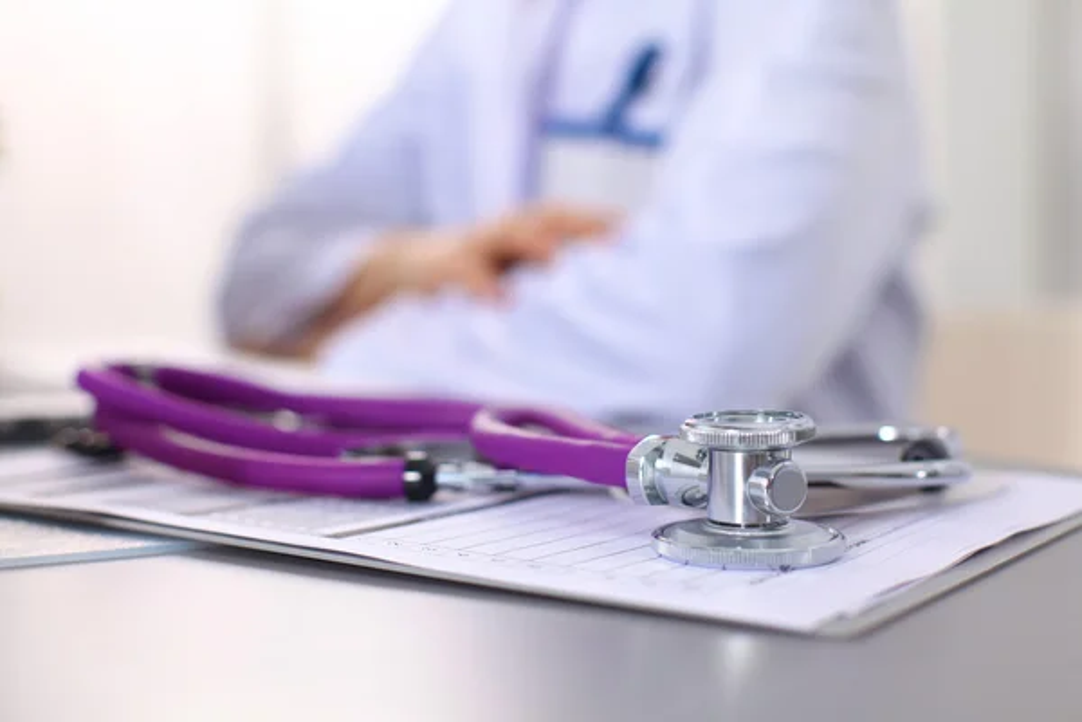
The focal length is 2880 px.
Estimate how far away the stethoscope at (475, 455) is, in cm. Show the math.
Opposite edges: (96, 409), (967, 478)
Actual span ≈ 23.4 cm
Span in the image = sqrt((967 - 96)^2 + (478 - 409)^2) = 874 px
Distance = focal length * actual span / span in the image = 2880 * 23.4 / 874 = 77.1 cm
